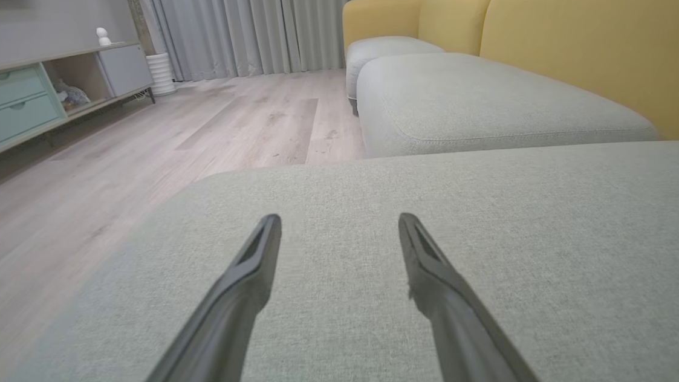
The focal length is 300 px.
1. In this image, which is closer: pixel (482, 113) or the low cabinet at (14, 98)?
pixel (482, 113)
